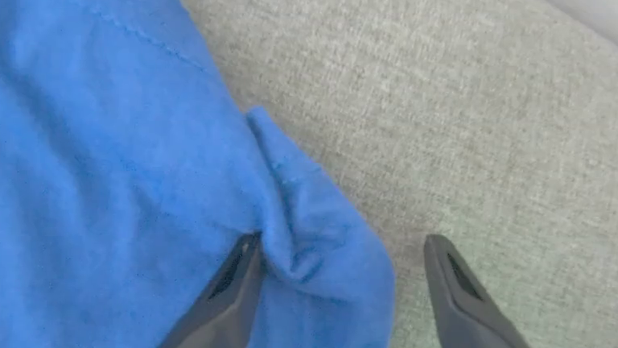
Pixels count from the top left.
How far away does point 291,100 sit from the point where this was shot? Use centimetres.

That's 11.9 centimetres.

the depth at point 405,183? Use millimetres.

120 millimetres from the camera.

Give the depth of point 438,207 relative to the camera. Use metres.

Point 438,207 sits about 0.121 metres away.

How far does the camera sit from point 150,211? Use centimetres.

10.8 centimetres from the camera.

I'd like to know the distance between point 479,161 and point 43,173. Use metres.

Around 0.124 metres, point to point.

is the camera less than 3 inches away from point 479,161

no

